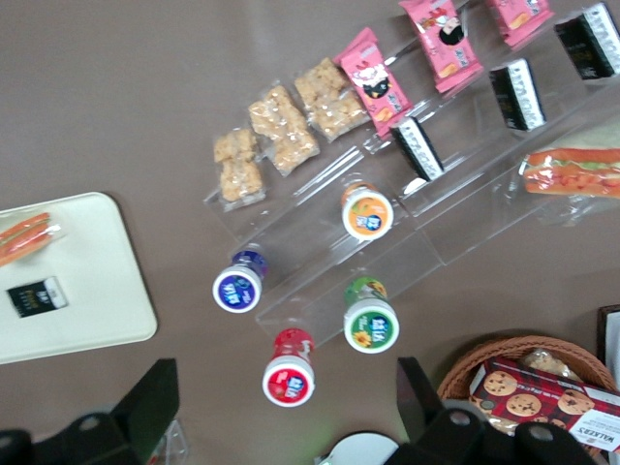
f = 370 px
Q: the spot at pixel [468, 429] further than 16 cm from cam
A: No
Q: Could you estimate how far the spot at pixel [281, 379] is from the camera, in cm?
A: 39.8 cm
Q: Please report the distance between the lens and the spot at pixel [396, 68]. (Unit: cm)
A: 52.1 cm
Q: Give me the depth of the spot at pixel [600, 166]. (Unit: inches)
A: 13.2 in
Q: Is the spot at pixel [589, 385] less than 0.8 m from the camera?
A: Yes
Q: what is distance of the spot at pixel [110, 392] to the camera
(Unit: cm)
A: 69.2 cm
